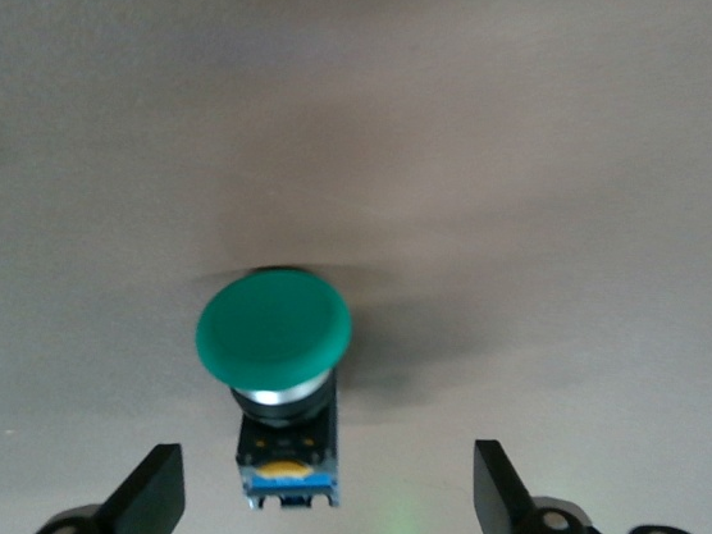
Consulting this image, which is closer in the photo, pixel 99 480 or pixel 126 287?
pixel 126 287

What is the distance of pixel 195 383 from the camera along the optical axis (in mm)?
172

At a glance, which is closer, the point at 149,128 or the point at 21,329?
the point at 149,128

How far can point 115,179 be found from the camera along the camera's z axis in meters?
0.119

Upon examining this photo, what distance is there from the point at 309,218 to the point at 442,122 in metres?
0.041

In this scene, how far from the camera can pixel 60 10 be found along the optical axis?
94mm

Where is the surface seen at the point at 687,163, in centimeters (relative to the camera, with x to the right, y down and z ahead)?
(8.2, -2.6, 12.1)

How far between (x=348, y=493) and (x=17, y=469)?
14.1cm

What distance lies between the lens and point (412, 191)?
0.124 meters

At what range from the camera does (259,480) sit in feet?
0.478

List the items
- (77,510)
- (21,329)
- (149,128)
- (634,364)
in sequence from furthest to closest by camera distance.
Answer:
(77,510) → (634,364) → (21,329) → (149,128)

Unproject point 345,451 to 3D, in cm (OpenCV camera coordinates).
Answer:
(-0.4, 7.7, 20.6)

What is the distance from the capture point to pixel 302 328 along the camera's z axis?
0.124 meters

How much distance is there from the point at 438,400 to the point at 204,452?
0.321ft

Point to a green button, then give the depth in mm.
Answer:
(273, 327), 124 mm

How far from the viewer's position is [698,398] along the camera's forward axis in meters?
0.191

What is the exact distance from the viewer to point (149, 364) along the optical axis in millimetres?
164

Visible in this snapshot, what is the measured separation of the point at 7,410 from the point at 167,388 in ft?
0.196
